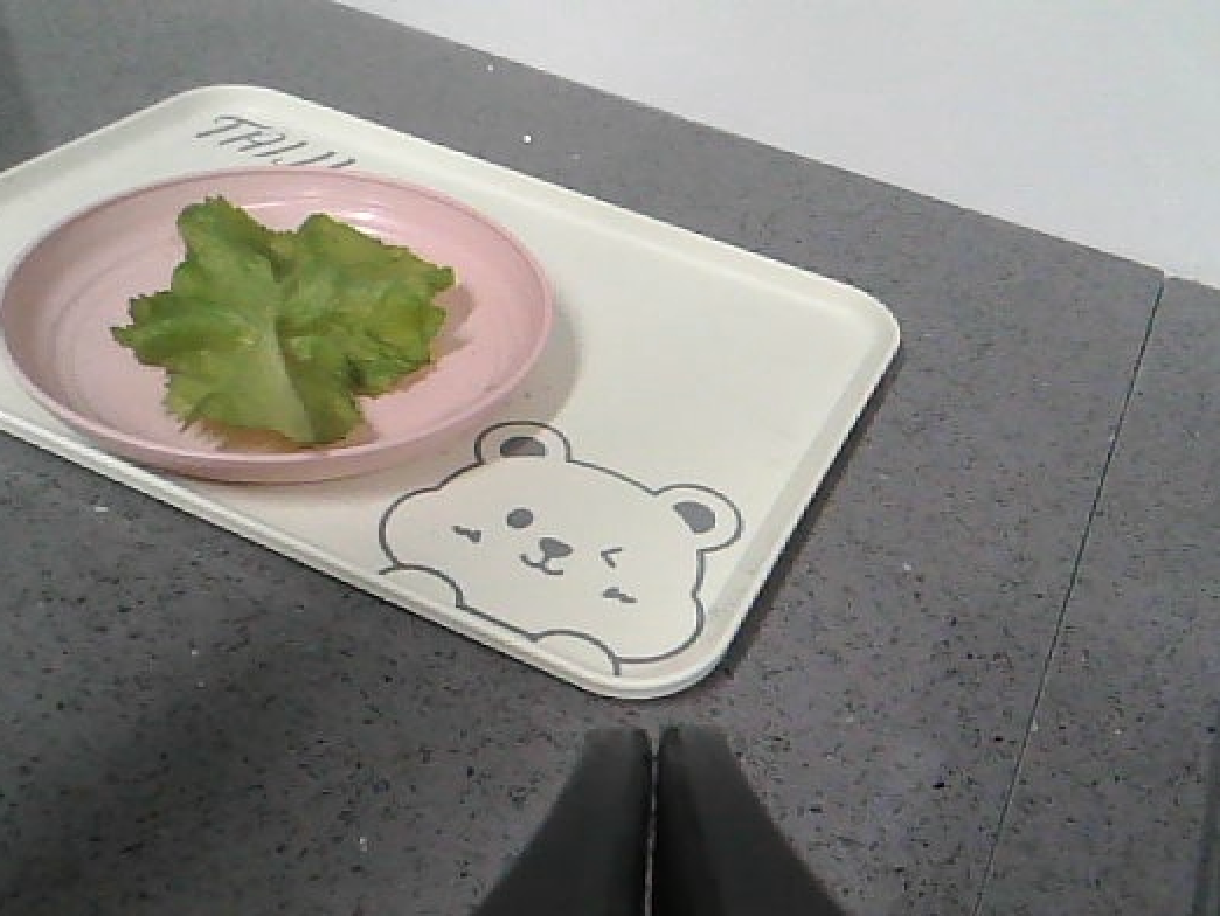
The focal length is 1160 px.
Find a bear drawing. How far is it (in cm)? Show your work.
Pixel: (543, 543)
Opposite edges: (426, 488), (699, 597)
Span in the image = sqrt((699 - 426)**2 + (597 - 488)**2) = 294 px
True span ~ 10.6 cm
Depth = focal length * true span / span in the image = 1160 * 10.6 / 294 = 41.8 cm
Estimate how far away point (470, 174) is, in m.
0.583
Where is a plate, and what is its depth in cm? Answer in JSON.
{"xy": [115, 251], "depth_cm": 47.2}
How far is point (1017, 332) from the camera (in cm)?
56.0
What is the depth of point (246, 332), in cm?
42.0
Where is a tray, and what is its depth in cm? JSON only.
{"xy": [599, 526], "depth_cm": 41.1}
